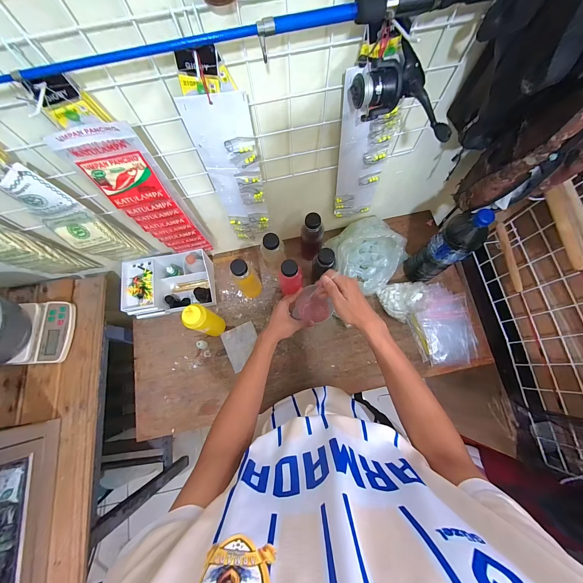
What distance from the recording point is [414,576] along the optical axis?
0.192m

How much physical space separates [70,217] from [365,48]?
0.565 m

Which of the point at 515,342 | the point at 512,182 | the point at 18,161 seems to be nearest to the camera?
the point at 18,161

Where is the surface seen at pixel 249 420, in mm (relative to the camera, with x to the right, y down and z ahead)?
(-73, 222, 446)

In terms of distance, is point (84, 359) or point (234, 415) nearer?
point (234, 415)

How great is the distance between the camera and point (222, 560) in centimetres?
20.3

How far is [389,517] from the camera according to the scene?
0.248 meters

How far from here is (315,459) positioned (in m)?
0.333

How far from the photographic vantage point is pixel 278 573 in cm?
19.7

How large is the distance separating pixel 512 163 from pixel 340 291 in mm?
353

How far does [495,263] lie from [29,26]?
0.980 m

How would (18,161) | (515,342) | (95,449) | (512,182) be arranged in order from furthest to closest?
(515,342), (95,449), (512,182), (18,161)

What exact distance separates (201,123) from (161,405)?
0.684 metres

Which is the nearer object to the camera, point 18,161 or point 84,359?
point 18,161

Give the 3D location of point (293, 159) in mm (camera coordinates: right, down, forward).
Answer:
(3, -270, 533)

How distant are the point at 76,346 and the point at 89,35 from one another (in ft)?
2.168

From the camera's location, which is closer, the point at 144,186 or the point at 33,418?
the point at 144,186

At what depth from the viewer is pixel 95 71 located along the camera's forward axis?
324 mm

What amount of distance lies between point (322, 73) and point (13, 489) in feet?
3.211

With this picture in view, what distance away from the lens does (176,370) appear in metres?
0.731

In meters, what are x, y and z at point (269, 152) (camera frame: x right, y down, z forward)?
(-0.042, -0.269, 0.503)

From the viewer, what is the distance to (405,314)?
0.756 m

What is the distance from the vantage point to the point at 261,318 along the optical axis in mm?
771
